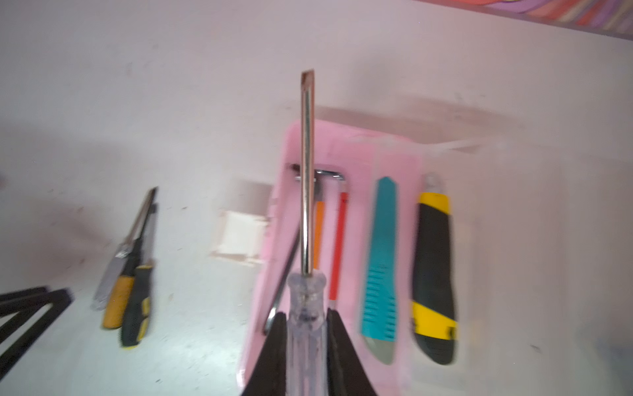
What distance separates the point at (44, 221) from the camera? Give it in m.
Close to 0.291 metres.

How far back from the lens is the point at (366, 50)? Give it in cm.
35.1 centimetres or so.

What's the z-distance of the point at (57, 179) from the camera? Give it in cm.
It's roughly 30.1 centimetres from the lens.

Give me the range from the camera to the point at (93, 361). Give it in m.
It's roughly 0.267 metres from the lens.

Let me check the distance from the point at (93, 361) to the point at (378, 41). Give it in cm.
57.0 centimetres

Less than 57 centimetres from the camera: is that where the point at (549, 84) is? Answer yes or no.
Yes.

